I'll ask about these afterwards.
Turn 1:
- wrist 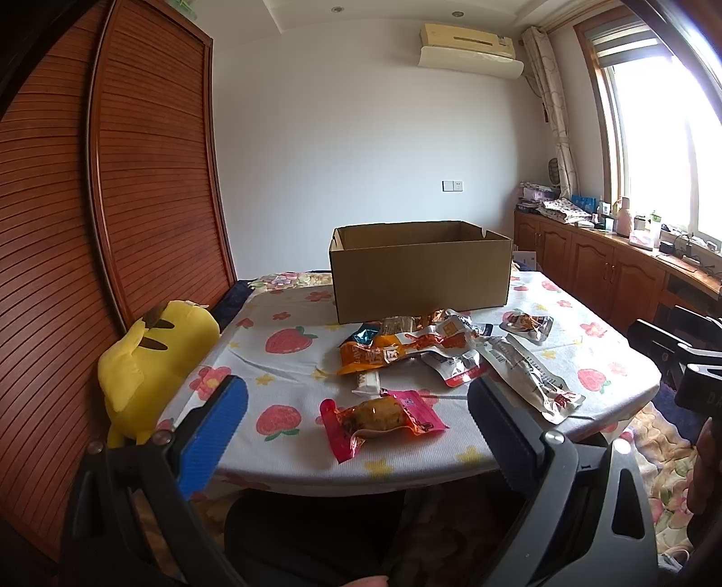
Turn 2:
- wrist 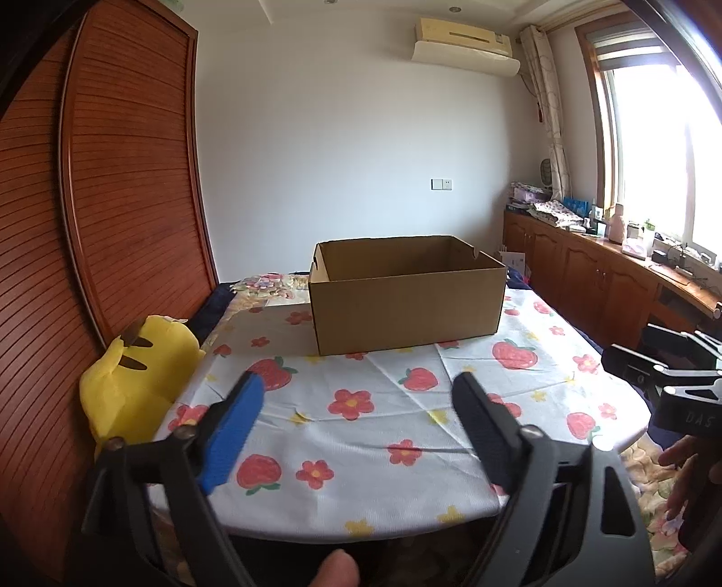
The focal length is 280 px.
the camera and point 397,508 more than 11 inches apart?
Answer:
Nope
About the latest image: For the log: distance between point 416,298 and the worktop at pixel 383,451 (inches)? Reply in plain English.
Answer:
Somewhere around 8.5 inches.
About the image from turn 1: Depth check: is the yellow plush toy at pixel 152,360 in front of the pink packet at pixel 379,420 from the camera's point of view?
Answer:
Nope
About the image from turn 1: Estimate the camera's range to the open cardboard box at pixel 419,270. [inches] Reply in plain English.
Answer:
Somewhere near 16.6 inches.
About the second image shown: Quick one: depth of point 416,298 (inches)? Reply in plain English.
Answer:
About 15.4 inches.
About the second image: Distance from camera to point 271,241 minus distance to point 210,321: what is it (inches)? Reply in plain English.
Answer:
Around 47.0 inches, I think.
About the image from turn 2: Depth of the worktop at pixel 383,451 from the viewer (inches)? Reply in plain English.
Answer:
Depth: 10.2 inches.
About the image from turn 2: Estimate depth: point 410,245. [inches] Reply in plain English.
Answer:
Its depth is about 23.5 inches.
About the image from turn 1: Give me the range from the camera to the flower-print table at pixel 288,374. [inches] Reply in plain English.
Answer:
About 13.3 inches from the camera.
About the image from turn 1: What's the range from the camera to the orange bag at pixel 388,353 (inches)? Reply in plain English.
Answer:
Estimated at 12.8 inches.
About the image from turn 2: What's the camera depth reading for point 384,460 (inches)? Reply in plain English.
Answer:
It's roughly 9.7 inches from the lens.
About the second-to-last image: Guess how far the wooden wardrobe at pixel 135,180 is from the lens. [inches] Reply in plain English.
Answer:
About 22.2 inches from the camera.
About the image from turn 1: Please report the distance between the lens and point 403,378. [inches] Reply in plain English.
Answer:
Approximately 12.4 inches.
